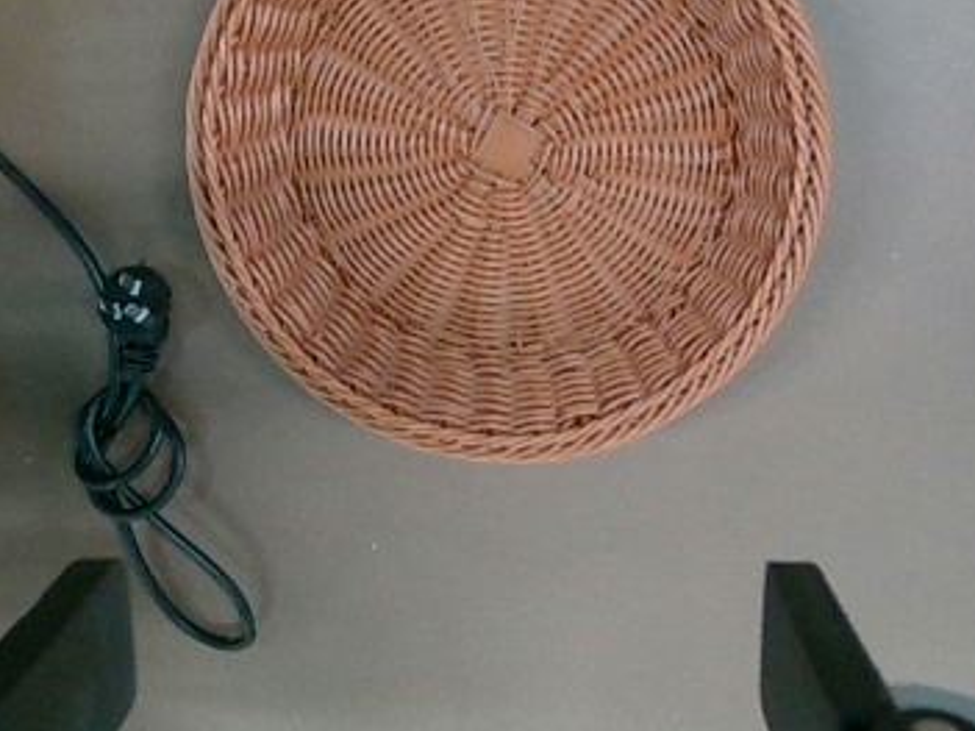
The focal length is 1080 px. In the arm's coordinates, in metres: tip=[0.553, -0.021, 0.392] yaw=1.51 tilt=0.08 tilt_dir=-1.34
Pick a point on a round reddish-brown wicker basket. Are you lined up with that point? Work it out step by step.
Round reddish-brown wicker basket: pixel (512, 120)
Going straight down, the gripper lands at: (565, 197)
Gap right in the picture ≈ -0.025 m
Gap up in the picture ≈ 0.038 m
Picture right, in the arm's axes = (cos(yaw), sin(yaw)) = (cos(1.51), sin(1.51)) = (0.061, 0.998)
Picture up, in the arm's axes = (-sin(yaw), cos(yaw)) = (-0.998, 0.061)
Move = gap right · picture right + gap up · picture up = -0.025 · (0.061, 0.998) + 0.038 · (-0.998, 0.061) = (-0.039, -0.023) m
Goal = tip + move = (0.553, -0.021) + (-0.039, -0.023) = (0.514, -0.044) m
Length of the move = √((-0.039)² + (-0.023)²) = 0.045 m
Lined up (within 0.02 m)? 0.045 ≥ 0.02, so no
